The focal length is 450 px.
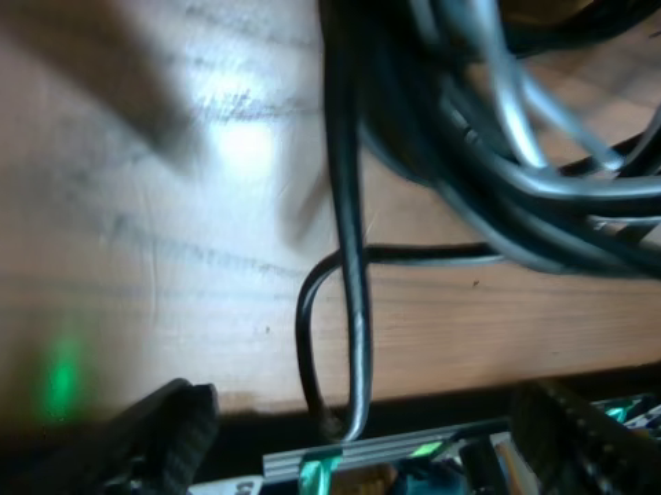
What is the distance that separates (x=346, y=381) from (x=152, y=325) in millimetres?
109

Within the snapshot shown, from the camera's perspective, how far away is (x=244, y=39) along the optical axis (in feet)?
0.278

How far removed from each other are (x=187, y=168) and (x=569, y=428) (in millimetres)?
95

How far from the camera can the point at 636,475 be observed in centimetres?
5.8

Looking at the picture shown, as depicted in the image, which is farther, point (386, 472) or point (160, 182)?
point (386, 472)

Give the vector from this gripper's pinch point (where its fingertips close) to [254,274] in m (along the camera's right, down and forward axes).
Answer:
(-0.030, -0.025, 0.048)

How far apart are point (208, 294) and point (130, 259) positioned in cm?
2.9

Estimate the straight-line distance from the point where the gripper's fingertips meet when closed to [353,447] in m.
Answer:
0.182

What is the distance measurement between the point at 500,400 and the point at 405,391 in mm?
78

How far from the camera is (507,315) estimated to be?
0.205 meters

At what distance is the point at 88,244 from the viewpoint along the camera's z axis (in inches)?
4.71

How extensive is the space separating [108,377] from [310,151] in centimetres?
12.9

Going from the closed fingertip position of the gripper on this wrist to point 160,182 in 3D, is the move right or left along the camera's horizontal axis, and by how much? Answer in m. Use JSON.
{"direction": "left", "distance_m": 0.046}

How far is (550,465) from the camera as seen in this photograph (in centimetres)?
8.3

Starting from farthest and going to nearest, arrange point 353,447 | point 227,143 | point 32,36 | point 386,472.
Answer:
point 386,472 → point 353,447 → point 227,143 → point 32,36

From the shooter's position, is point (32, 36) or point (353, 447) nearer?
point (32, 36)

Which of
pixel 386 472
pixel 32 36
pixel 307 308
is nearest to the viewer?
pixel 32 36

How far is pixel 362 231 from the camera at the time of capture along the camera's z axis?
135mm

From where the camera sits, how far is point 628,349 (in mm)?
291

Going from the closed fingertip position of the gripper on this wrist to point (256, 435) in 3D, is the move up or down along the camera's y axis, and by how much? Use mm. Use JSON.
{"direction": "down", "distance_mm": 69}

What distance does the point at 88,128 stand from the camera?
94 millimetres

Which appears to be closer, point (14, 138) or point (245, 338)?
point (14, 138)

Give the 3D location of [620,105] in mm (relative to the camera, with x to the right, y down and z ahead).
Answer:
(78, -38, 113)

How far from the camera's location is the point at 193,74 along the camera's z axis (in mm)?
88

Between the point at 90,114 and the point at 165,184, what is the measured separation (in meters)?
0.022

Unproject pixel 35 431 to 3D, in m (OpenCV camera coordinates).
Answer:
(-0.128, 0.080, 0.203)

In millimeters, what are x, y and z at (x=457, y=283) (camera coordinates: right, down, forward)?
(50, 14, 173)
